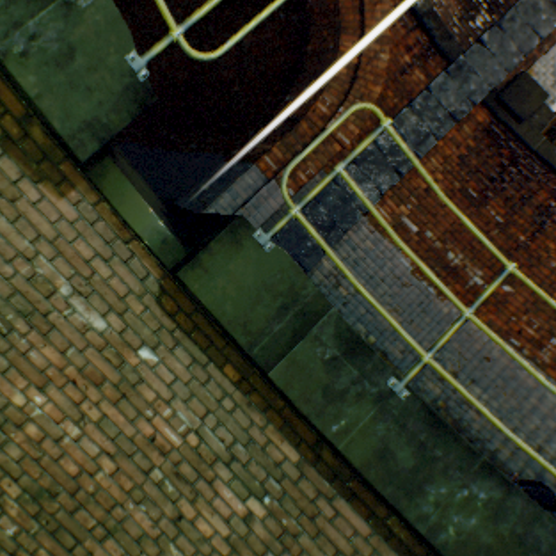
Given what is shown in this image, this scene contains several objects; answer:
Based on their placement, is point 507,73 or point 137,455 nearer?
point 137,455

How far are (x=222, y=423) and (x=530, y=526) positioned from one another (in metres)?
2.14

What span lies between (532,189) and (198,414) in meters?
6.47

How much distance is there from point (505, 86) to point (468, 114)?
2.29ft

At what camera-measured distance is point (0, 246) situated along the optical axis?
3.43 meters

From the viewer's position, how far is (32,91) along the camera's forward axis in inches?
115

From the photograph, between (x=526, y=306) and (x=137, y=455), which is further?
(x=526, y=306)

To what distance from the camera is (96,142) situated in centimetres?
326

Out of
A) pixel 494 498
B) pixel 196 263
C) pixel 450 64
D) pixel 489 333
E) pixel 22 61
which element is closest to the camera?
pixel 22 61

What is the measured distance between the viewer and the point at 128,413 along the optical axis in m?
4.04

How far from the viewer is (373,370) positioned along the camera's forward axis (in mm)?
4213

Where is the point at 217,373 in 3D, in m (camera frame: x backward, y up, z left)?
(-4.26, -0.71, 0.47)

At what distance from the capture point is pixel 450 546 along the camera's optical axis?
3.96m

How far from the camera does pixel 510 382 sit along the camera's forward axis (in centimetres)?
776

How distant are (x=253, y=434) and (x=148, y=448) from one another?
0.78 m

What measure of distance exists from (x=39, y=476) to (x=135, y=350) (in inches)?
42.6

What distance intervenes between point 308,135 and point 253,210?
1.36 m

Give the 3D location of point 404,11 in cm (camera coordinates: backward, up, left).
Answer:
(-821, 380, -175)

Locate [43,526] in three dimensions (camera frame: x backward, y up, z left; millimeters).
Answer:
(-3861, -1732, 1649)

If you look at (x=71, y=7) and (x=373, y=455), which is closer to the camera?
(x=71, y=7)

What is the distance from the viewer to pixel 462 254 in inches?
324

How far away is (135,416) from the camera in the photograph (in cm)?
405

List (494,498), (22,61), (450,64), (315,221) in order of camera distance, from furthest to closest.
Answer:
1. (450,64)
2. (315,221)
3. (494,498)
4. (22,61)
